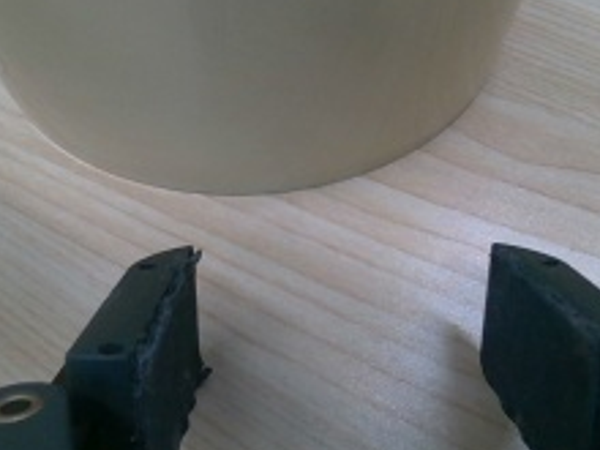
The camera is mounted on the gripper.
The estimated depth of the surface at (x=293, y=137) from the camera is 11.5 cm.
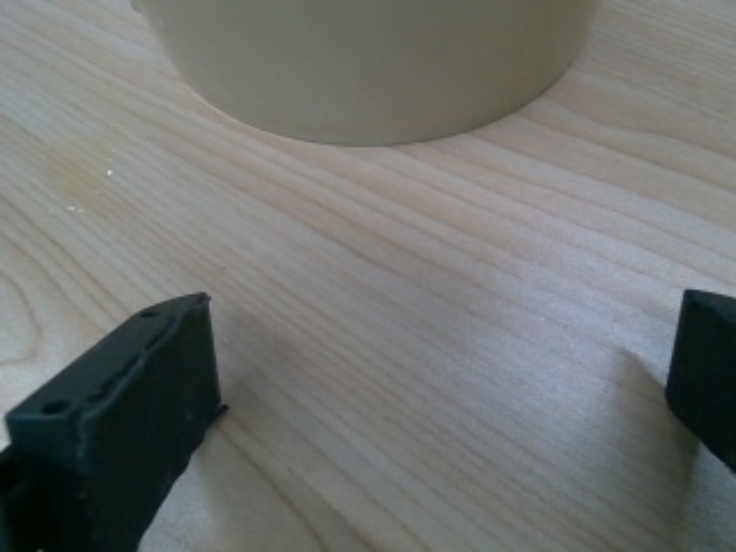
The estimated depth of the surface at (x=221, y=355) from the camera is 10.5 cm.
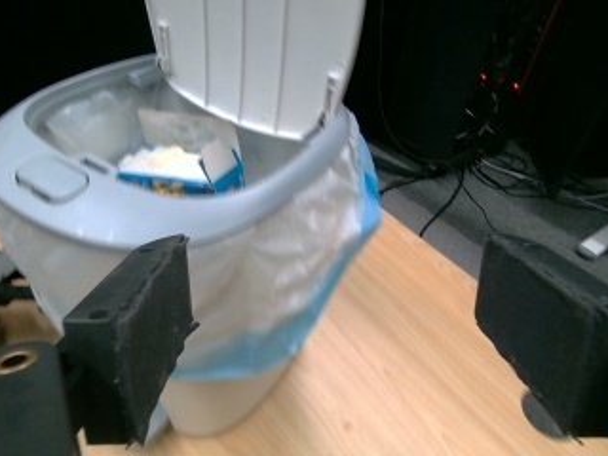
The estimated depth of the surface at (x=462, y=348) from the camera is 43.6 cm.
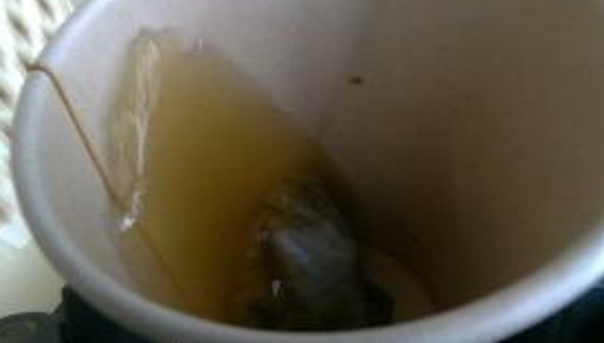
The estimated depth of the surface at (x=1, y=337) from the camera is 6.2 cm.
